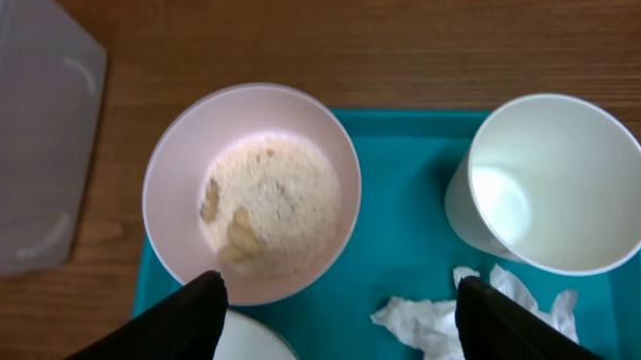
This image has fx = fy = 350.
Relative to the bowl at pixel (x=253, y=109), the gripper is on the right.
To reach the cup, the teal tray at pixel (x=404, y=250) would have to move horizontally in the image, toward the right.
the on-screen vertical direction for getting the bowl at pixel (x=253, y=109) to the teal tray at pixel (x=404, y=250) is down
